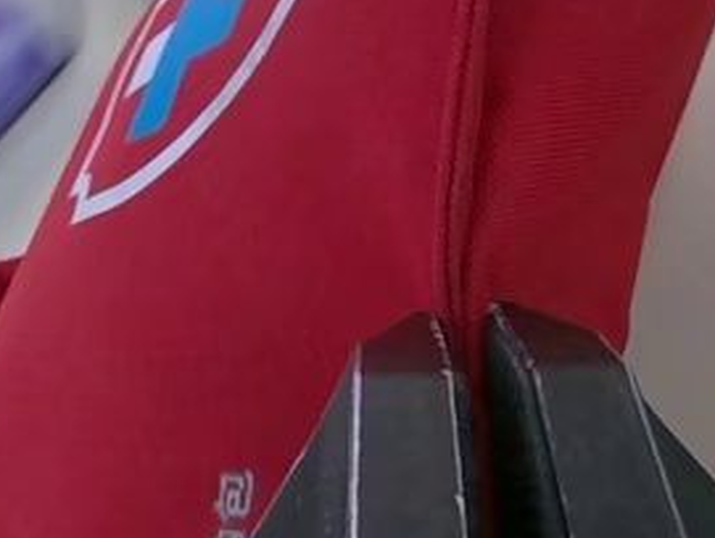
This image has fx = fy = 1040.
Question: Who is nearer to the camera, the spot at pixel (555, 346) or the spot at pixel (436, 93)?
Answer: spot at pixel (555, 346)

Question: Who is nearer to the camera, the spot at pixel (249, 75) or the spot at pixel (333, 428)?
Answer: spot at pixel (333, 428)

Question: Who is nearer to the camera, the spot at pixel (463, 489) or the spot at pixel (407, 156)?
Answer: spot at pixel (463, 489)

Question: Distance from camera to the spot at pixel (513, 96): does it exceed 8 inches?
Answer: no

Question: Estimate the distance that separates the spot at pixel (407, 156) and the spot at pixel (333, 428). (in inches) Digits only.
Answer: 1.7

